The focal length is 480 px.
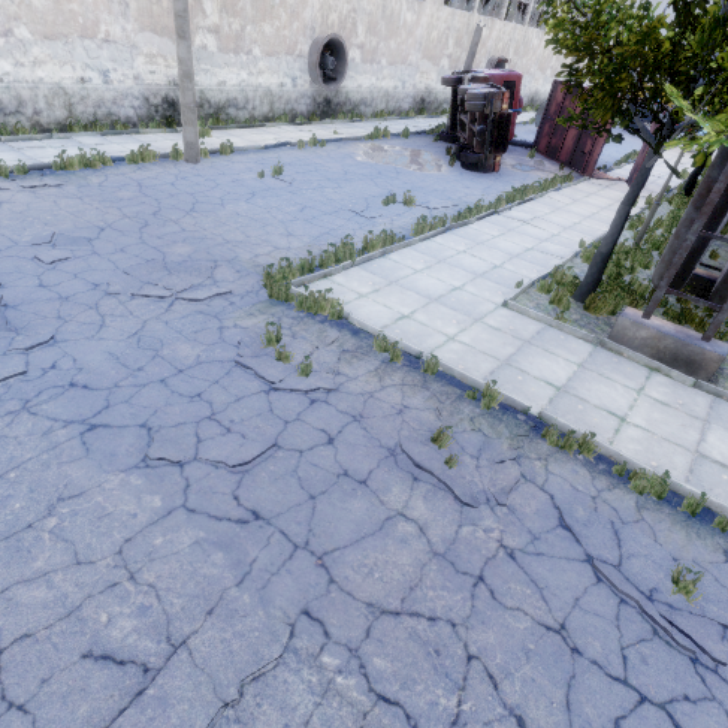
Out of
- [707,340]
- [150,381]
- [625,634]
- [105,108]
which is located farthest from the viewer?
[105,108]

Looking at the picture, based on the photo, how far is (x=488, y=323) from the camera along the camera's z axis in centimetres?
923

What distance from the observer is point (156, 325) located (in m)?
7.58

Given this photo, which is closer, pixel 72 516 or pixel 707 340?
pixel 72 516

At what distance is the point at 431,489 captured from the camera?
5472 millimetres

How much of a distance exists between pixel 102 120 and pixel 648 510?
1988 cm

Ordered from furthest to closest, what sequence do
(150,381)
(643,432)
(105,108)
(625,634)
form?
(105,108) > (643,432) > (150,381) > (625,634)

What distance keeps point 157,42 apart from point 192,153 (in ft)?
18.4

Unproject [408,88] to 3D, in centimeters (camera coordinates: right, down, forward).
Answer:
(261, -1611, 3016)

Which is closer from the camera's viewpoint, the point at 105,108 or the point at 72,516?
the point at 72,516

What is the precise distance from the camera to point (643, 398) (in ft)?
25.6

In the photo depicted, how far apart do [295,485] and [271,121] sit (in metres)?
21.5

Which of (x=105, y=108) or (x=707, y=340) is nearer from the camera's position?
(x=707, y=340)

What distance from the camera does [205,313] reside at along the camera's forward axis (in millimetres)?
8097

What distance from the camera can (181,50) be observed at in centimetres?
1408

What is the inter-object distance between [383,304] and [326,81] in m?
20.2

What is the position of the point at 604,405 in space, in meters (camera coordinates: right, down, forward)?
(3.71, 0.68, 7.45)

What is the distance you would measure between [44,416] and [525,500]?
19.0 feet

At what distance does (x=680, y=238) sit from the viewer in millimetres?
8587

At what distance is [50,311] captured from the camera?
24.5ft

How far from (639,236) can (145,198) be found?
1346cm

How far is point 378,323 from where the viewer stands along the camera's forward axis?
863 cm

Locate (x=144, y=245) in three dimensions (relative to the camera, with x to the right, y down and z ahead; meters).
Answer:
(-4.52, -2.37, 9.99)
